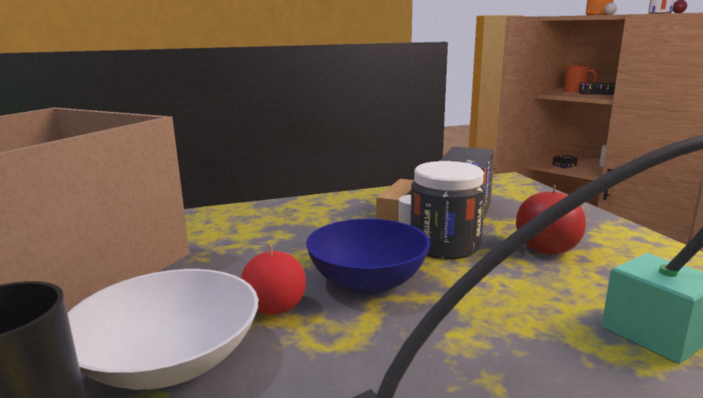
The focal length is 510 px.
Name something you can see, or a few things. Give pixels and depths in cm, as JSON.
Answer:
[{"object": "bowl", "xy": [367, 252], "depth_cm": 59.9}, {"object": "jar", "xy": [448, 207], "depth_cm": 58.0}]

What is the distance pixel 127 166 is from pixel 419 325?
1.209 ft

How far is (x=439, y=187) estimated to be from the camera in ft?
1.901

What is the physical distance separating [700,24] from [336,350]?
1.612 m

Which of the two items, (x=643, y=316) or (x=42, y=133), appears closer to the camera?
(x=643, y=316)

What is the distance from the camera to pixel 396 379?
300 millimetres

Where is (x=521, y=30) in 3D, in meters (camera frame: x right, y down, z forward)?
(0.567, -0.561, 1.702)

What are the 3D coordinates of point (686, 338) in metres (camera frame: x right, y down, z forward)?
(0.265, 0.111, 0.406)

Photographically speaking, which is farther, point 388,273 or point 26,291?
point 388,273

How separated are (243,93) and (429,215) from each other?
0.618 m

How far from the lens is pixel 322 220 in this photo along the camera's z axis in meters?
0.734

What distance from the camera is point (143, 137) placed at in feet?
1.790

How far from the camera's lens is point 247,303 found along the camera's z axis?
0.451 metres

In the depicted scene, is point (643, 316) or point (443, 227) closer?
point (643, 316)

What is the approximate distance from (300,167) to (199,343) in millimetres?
734

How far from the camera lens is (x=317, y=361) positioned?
1.397 feet

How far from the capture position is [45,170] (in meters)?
0.451

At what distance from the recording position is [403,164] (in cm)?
123.0
